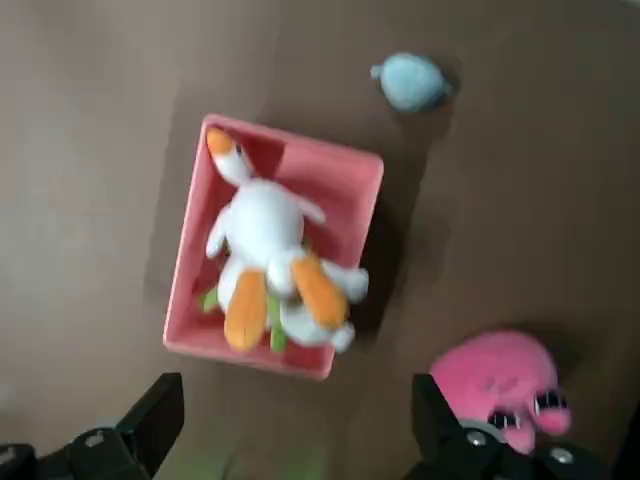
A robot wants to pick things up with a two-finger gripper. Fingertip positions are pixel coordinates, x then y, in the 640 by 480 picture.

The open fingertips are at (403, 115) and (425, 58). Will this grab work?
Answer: Yes

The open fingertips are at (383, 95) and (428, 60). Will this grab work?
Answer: Yes

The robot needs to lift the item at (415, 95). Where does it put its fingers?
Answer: [[387, 105], [434, 62]]

